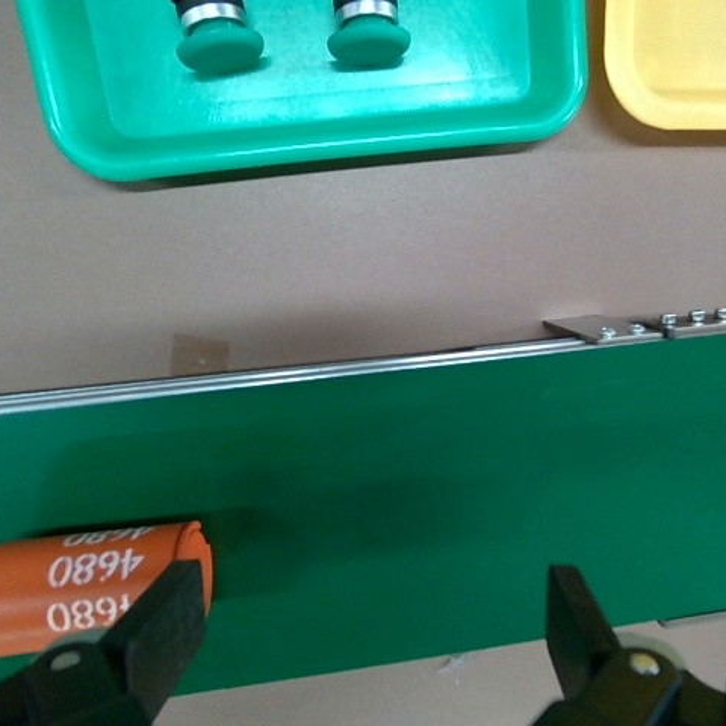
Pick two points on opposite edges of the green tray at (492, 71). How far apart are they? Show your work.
Actual size ≈ 25.0 cm
Opposite edges: (38, 89), (584, 89)
Apparent size = 584 - 38 = 546 px
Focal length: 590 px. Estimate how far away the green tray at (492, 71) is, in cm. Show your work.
Depth = focal length × actual size / apparent size = 590 × 25.0 / 546 = 27.0 cm
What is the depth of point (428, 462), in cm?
26.7
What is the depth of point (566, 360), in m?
0.265
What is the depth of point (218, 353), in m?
0.315
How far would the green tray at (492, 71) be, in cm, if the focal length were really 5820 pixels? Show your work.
Depth = focal length × actual size / apparent size = 5820 × 25.0 / 546 = 266.5 cm
